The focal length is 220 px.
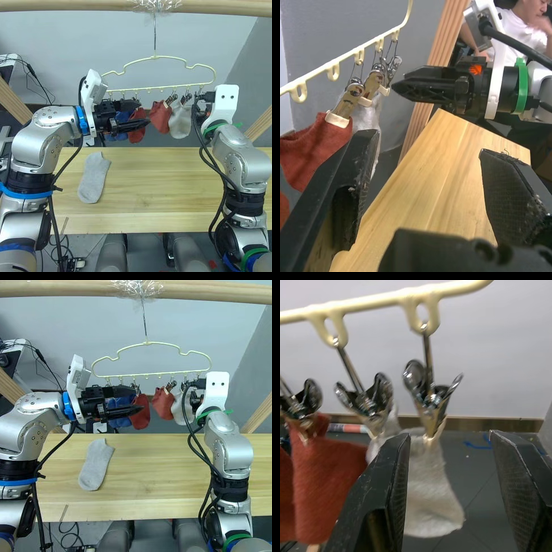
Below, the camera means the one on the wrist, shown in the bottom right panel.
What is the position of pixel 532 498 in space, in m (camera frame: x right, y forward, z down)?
(0.035, 0.062, 0.024)

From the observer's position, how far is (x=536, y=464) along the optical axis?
66 mm

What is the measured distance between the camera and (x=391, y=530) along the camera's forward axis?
64mm

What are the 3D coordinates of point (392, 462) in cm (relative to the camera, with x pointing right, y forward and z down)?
(-0.7, 7.4, 1.5)

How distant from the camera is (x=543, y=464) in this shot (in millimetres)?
66

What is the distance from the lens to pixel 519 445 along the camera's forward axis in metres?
0.076

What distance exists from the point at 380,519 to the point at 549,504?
0.046 metres

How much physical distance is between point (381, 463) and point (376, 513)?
0.018 m

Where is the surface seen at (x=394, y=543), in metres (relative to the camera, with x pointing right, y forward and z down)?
(-0.006, 0.068, 0.039)

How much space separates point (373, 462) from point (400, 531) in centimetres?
2.5

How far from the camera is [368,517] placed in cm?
5.9

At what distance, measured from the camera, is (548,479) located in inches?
2.41

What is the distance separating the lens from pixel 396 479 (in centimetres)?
6.9

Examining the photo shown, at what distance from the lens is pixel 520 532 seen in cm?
7.1

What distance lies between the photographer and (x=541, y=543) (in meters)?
0.063
